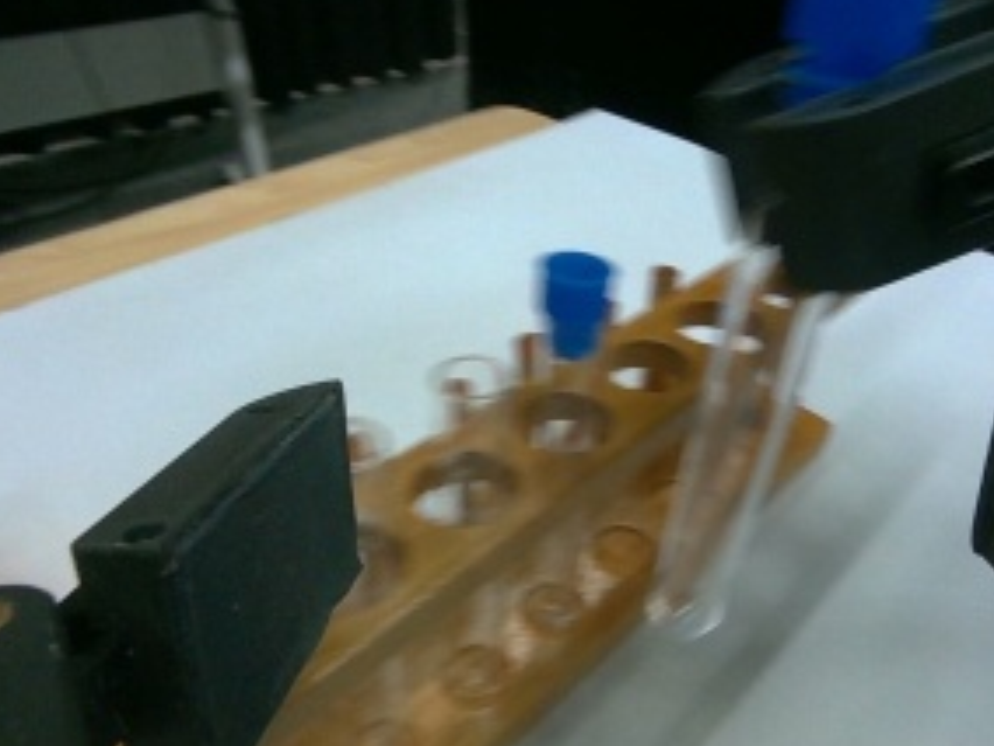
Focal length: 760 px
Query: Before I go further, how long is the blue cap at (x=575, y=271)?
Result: 23 mm
